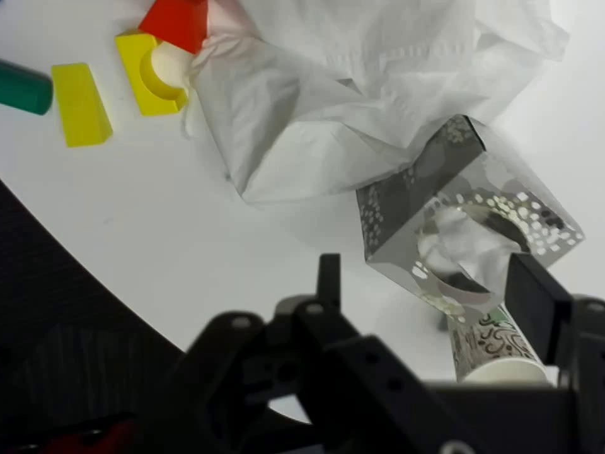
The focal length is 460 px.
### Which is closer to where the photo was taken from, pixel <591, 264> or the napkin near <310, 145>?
The napkin near <310, 145>

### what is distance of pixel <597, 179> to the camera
Around 429 millimeters

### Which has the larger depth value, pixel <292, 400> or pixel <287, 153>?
Pixel <292, 400>

